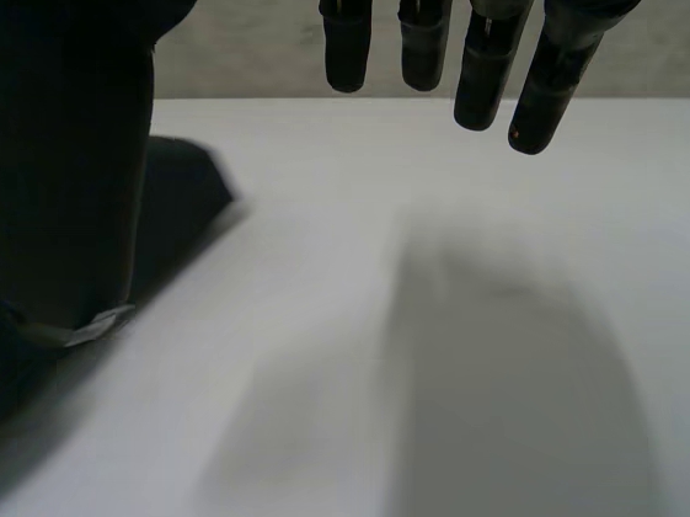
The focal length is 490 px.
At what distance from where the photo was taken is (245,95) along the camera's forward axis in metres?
0.611

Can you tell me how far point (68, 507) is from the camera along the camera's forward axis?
0.453 feet

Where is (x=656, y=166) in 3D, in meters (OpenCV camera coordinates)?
(0.219, -0.065, 0.347)

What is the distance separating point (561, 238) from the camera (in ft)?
0.860

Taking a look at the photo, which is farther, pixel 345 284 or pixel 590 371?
pixel 345 284

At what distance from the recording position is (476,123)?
0.152 meters

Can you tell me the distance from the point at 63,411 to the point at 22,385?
2.2 centimetres

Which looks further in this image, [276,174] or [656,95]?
[656,95]

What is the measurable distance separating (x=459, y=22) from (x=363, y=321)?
43.3 centimetres

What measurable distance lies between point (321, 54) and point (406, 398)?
1.611 feet

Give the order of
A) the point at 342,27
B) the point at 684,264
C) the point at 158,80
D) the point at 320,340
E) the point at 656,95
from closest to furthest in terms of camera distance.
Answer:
1. the point at 342,27
2. the point at 320,340
3. the point at 684,264
4. the point at 656,95
5. the point at 158,80

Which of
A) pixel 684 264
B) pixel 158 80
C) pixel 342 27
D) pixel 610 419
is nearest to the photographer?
pixel 342 27

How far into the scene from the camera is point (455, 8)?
512 millimetres

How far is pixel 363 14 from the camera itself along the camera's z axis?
0.133 metres

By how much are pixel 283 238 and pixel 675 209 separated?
0.751 feet

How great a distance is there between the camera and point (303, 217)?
293 mm

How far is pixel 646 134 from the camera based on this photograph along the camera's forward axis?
0.413 meters

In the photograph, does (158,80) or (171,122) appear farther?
(158,80)

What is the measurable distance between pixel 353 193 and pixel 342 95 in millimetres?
305

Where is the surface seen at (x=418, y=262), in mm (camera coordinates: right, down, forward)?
(37, 2, 244)

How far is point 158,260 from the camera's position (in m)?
0.242

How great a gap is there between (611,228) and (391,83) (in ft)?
1.188

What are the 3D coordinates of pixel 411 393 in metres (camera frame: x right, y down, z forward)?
(0.023, 0.048, 0.172)
